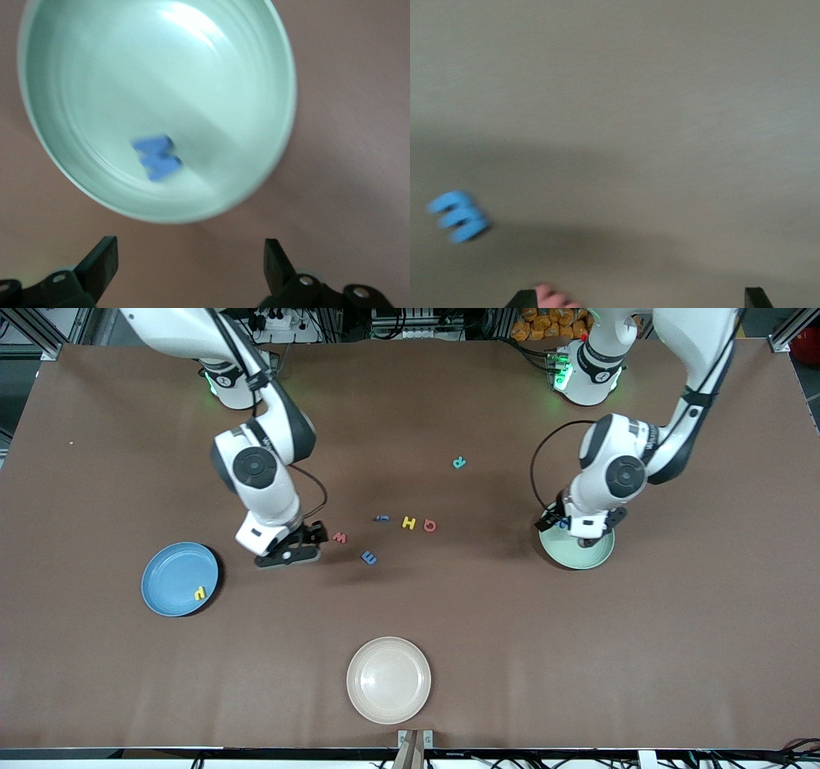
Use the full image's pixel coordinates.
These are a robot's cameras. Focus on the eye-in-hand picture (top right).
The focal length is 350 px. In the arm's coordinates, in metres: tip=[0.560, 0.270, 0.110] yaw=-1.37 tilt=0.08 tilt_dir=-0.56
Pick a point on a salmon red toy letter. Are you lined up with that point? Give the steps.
Salmon red toy letter: pixel (557, 303)
Where the gripper would land: (641, 232)
Gap right in the image ≈ -0.066 m
Gap up in the image ≈ -0.052 m
Image right, in the arm's axes = (cos(yaw), sin(yaw)) = (cos(-1.37), sin(-1.37)) = (0.199, -0.980)
Image up, in the arm's axes = (-sin(yaw), cos(yaw)) = (0.980, 0.199)
Move = gap right × image right + gap up × image up = -0.066 × (0.199, -0.980) + (-0.052) × (0.980, 0.199) = (-0.064, 0.054) m
New position = tip + move = (0.560, 0.270) + (-0.064, 0.054) = (0.496, 0.324) m
Distance to move = √((-0.064)² + 0.054²) = 0.084 m
Lined up (within 0.02 m)? 0.084 ≥ 0.02, so no
